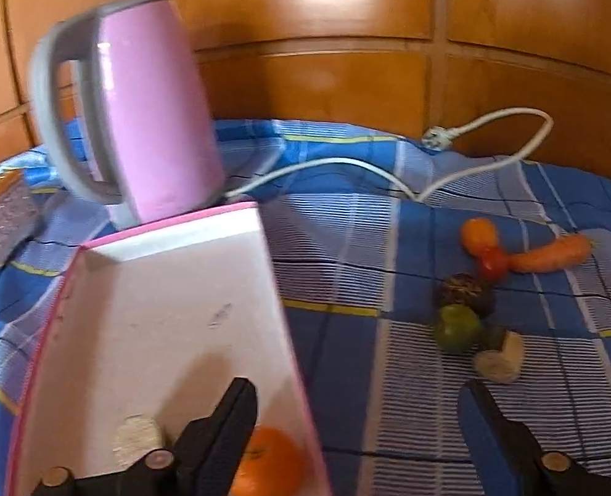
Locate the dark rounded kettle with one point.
I can't spot any dark rounded kettle.
Find the pink kettle. Give the pixel, then the depth in meters.
<137, 107>, 0.306 metres
